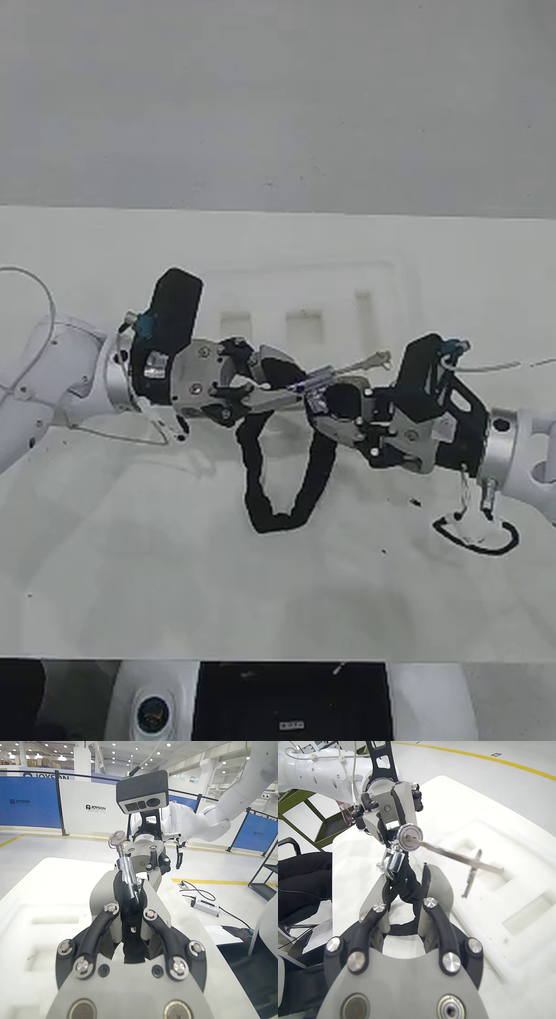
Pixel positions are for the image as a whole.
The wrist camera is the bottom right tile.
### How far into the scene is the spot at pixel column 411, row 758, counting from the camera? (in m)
2.454

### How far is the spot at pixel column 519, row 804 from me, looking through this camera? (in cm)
113.1

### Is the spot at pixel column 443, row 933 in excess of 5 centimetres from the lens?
Yes

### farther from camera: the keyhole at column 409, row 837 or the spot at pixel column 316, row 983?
spot at pixel column 316, row 983

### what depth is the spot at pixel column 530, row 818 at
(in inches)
40.4

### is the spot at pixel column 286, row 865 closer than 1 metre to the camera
Yes

